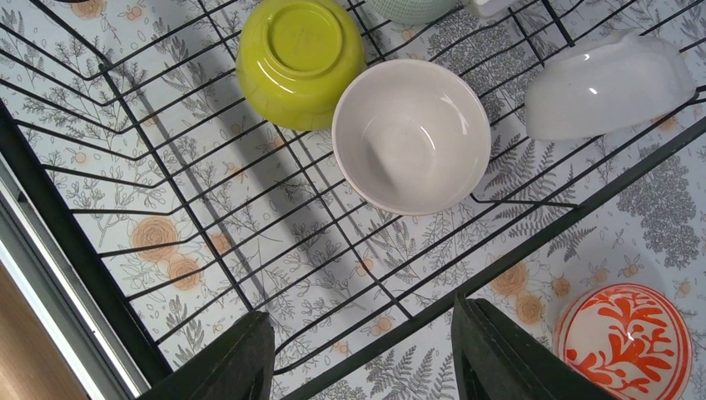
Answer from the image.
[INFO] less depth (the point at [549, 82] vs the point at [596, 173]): the point at [549, 82]
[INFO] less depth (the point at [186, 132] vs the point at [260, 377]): the point at [260, 377]
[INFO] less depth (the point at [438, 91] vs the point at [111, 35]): the point at [438, 91]
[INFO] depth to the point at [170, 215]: 318 mm
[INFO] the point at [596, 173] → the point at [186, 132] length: 403 mm
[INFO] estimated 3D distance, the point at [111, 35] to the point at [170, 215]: 172 mm
